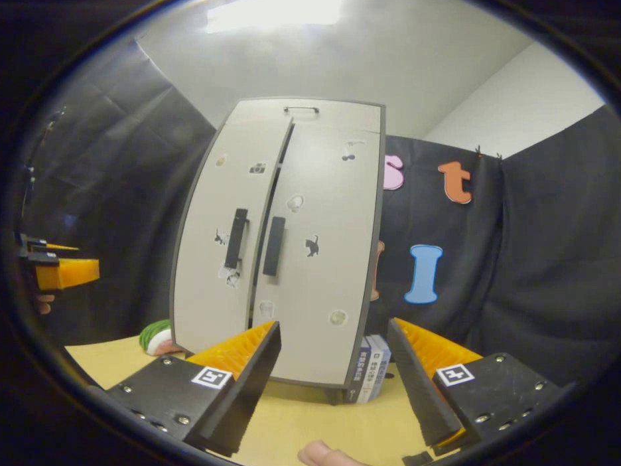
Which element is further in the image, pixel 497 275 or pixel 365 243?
pixel 497 275

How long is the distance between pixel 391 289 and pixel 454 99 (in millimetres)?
2274

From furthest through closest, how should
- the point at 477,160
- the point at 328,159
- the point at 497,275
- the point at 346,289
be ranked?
the point at 477,160
the point at 497,275
the point at 328,159
the point at 346,289

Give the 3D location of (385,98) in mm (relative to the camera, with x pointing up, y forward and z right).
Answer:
(1633, 1733, 750)

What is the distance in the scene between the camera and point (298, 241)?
50.9 cm

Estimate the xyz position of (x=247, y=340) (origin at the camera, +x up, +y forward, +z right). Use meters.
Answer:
(-0.077, 0.116, -0.042)

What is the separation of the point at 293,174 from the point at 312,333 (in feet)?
1.509

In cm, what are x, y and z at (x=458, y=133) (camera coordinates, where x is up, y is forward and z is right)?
(112.5, 149.5, 140.9)

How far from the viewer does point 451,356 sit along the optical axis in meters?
0.076

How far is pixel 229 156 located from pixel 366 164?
1.277 ft

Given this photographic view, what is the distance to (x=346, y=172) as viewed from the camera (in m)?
0.536

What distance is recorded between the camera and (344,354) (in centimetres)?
44.1

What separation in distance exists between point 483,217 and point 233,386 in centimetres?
126.2

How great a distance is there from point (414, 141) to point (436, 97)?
4.190 ft

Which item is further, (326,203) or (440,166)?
(440,166)

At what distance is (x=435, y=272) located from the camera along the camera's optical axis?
892 mm

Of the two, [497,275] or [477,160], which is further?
[477,160]

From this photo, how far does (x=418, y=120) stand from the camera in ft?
6.489

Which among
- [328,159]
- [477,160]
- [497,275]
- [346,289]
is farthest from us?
[477,160]

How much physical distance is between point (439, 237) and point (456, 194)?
1.007ft

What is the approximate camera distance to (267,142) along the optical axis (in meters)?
0.550

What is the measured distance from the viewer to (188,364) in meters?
0.071

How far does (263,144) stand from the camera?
0.549 metres
